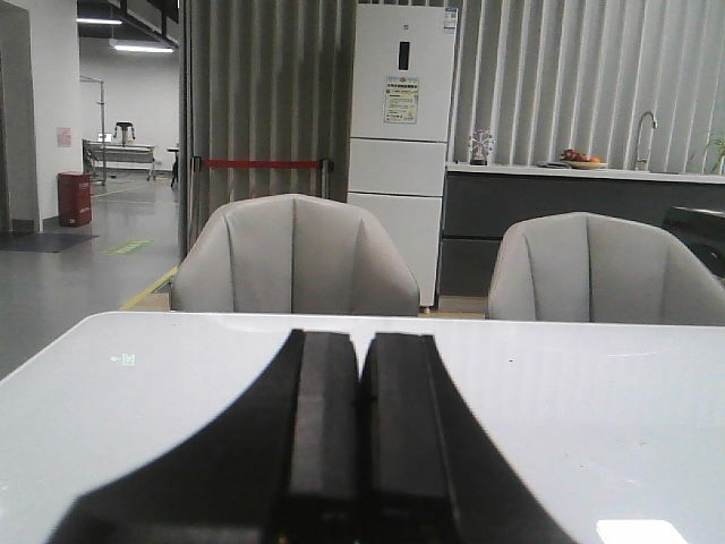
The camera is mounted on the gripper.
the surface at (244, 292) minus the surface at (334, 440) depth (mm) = 1082
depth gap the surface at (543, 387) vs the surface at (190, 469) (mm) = 619
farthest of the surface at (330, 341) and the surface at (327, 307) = surface at (327, 307)
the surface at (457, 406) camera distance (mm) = 91
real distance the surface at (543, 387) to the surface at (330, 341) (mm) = 642
